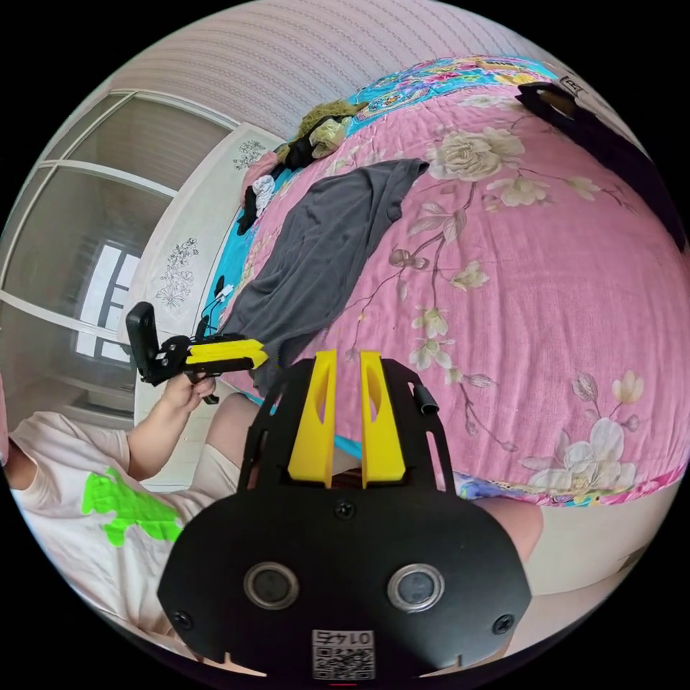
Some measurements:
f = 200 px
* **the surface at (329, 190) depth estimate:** 0.34 metres.
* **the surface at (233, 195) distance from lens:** 0.85 metres.
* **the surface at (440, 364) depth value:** 0.16 metres.
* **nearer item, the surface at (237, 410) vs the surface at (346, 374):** The surface at (346, 374).
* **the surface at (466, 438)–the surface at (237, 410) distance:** 0.48 metres.
